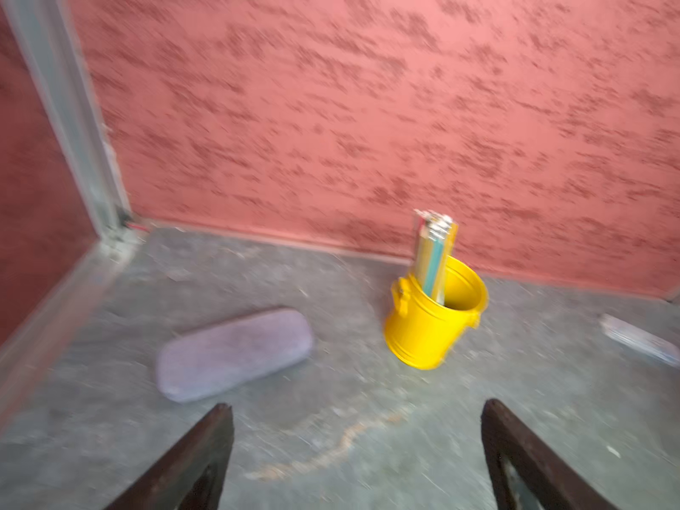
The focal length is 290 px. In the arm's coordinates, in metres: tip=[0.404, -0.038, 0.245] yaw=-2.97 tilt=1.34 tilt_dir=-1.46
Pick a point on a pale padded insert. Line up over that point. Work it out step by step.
Pale padded insert: pixel (220, 356)
Where the gripper would land: below the image
Error right in the image ≈ -0.093 m
Error up in the image ≈ 0.121 m
Image right, in the arm's axes = (cos(yaw), sin(yaw)) = (cos(-2.97), sin(-2.97)) = (-0.985, -0.171)
Image up, in the arm's axes = (-sin(yaw), cos(yaw)) = (0.171, -0.985)
Move = error right * image right + error up * image up = -0.093 * (-0.985, -0.171) + 0.121 * (0.171, -0.985) = (0.112, -0.103) m
New position = tip + move = (0.404, -0.038) + (0.112, -0.103) = (0.516, -0.141) m
Distance to move = sqrt(0.112^2 + (-0.103)^2) = 0.152 m
Already lined up (within 0.02 m)? 0.152 >= 0.02, so no
